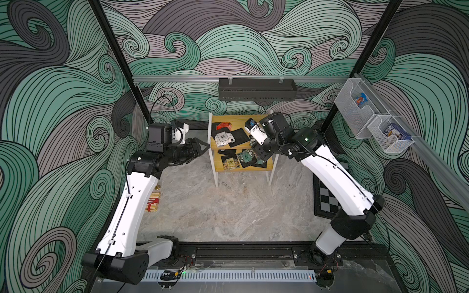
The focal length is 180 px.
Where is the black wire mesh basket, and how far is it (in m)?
(232, 89), 0.971 m
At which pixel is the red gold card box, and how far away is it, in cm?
(153, 200), 89.0 cm
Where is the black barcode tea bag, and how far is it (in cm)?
(229, 154), 90.1 cm
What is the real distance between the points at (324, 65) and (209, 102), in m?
0.674
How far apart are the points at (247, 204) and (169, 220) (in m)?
0.386
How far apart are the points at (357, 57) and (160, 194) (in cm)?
123.7
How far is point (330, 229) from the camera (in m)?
0.542
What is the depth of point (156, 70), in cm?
95.2
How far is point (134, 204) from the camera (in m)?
0.409
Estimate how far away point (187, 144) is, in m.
0.594
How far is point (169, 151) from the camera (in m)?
0.548
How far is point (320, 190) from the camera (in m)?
0.904
